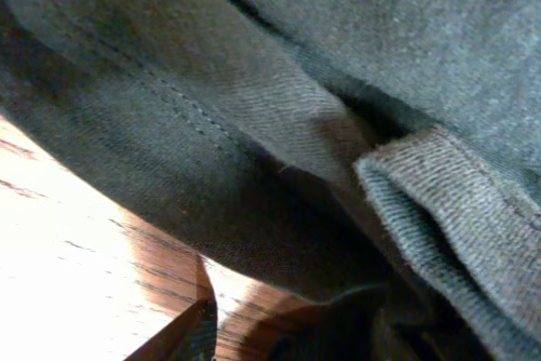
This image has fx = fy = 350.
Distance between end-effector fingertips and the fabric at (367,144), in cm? 5.5 centimetres
